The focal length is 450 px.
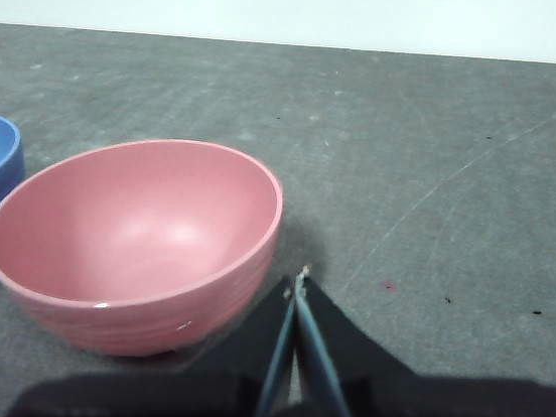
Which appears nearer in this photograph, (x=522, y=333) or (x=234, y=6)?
(x=522, y=333)

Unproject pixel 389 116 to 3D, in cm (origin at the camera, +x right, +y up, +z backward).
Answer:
(12.8, 10.6, -51.5)

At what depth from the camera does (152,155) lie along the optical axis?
30.9 cm

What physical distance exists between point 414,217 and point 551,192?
13.1 centimetres

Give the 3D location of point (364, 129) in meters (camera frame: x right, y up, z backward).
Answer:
(0.093, 0.086, -0.488)

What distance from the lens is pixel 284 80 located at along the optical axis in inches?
24.11

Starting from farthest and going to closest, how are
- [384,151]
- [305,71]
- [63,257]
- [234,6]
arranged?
[234,6] > [305,71] > [384,151] > [63,257]

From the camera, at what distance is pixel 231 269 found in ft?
0.673

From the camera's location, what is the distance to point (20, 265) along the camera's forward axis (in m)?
0.242

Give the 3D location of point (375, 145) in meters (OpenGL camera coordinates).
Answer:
(0.099, 0.064, -0.456)

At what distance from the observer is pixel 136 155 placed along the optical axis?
1.009 feet

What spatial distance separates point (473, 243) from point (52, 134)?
41.4 centimetres

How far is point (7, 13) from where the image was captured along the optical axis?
837 millimetres

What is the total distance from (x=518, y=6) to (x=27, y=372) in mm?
733

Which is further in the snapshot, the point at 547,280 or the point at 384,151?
the point at 384,151

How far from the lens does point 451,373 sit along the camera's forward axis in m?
0.245

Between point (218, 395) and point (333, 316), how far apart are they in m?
0.051

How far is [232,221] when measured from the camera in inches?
11.79

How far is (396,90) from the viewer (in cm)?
58.1

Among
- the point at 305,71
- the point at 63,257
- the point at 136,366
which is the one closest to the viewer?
the point at 136,366

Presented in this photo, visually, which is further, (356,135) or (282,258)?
(356,135)

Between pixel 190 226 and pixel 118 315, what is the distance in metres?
0.126

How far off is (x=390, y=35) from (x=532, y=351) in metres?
0.581
